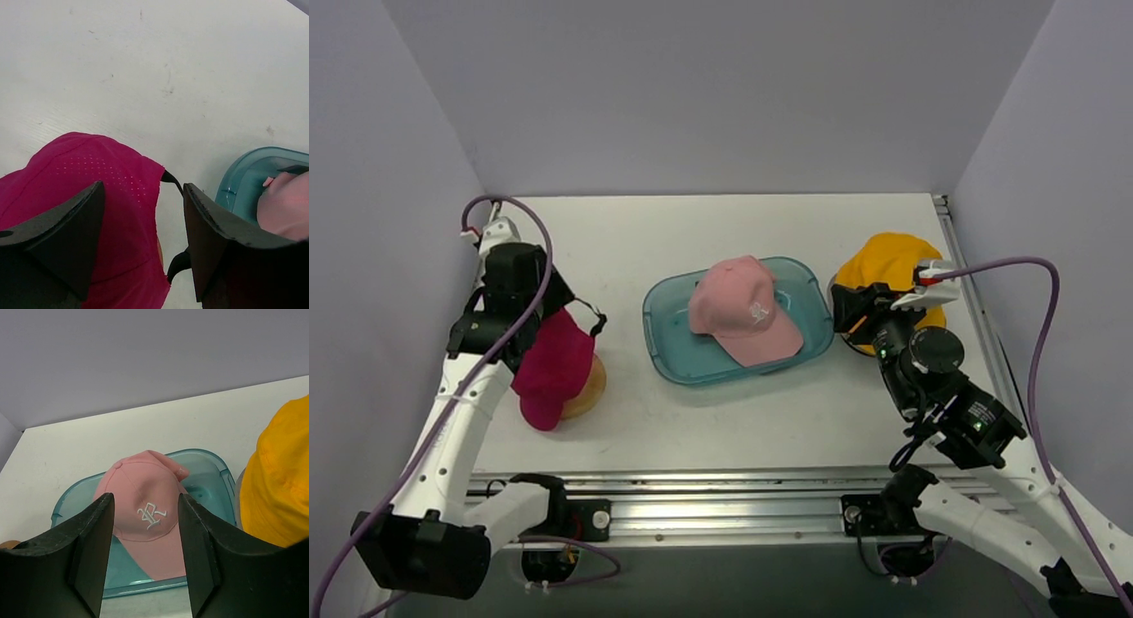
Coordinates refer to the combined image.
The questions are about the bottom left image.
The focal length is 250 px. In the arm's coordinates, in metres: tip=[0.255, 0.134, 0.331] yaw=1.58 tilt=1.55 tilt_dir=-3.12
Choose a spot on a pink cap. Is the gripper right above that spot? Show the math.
Pink cap: at (146, 502)
Where the gripper would land: (226, 601)
Error right in the image ≈ -0.091 m
Error up in the image ≈ 0.138 m
Image right, in the arm's axes = (cos(yaw), sin(yaw)) = (cos(1.58), sin(1.58)) = (-0.009, 1.000)
Image up, in the arm's axes = (-sin(yaw), cos(yaw)) = (-1.000, -0.009)
Move = error right * image right + error up * image up = -0.091 * (-0.009, 1.000) + 0.138 * (-1.000, -0.009) = (-0.137, -0.092) m
Target = tip + move = (0.255, 0.134) + (-0.137, -0.092) = (0.118, 0.042) m
Distance to move = sqrt((-0.137)^2 + (-0.092)^2) = 0.165 m
Lined up (within 0.02 m)? 0.165 >= 0.02, so no
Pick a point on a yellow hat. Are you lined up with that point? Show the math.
Yellow hat: at (302, 470)
Where the gripper would land: (226, 601)
Error right in the image ≈ 0.115 m
Error up in the image ≈ 0.064 m
Image right, in the arm's axes = (cos(yaw), sin(yaw)) = (cos(1.58), sin(1.58)) = (-0.009, 1.000)
Image up, in the arm's axes = (-sin(yaw), cos(yaw)) = (-1.000, -0.009)
Move = error right * image right + error up * image up = 0.115 * (-0.009, 1.000) + 0.064 * (-1.000, -0.009) = (-0.065, 0.114) m
Target = tip + move = (0.255, 0.134) + (-0.065, 0.114) = (0.190, 0.248) m
Distance to move = sqrt((-0.065)^2 + 0.114^2) = 0.131 m
Lined up (within 0.02 m)? 0.131 >= 0.02, so no
